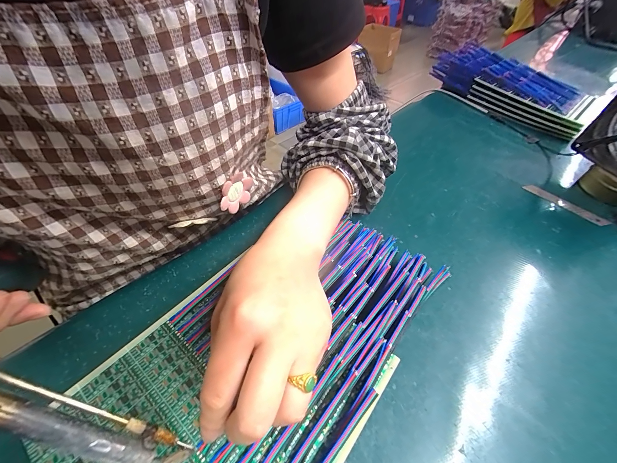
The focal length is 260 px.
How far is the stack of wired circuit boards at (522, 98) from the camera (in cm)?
53.0
